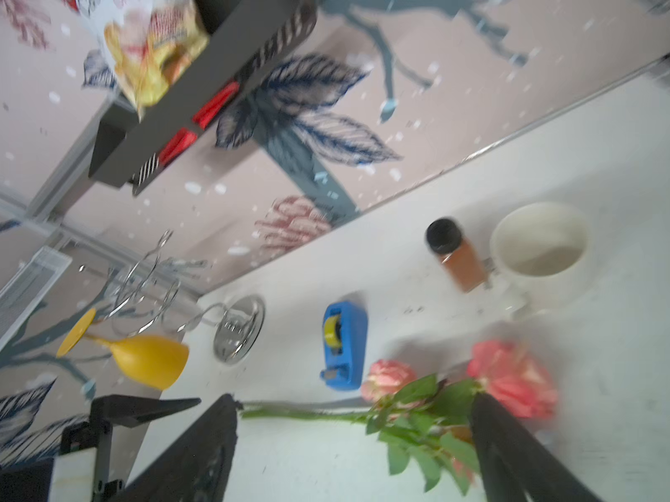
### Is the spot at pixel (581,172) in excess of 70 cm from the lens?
no

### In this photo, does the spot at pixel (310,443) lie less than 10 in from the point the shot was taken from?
no

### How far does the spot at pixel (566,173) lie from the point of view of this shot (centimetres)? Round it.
37 cm

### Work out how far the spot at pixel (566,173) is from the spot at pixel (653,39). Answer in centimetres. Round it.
23 cm

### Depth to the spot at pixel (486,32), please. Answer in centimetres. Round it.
40 cm

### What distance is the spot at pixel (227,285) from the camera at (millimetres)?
854 mm

